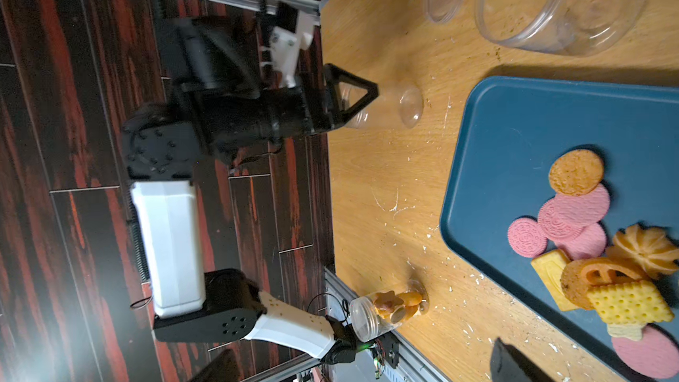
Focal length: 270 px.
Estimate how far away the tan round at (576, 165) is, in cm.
24.0
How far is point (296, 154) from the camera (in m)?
0.814
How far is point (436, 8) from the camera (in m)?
0.376
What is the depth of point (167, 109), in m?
0.264
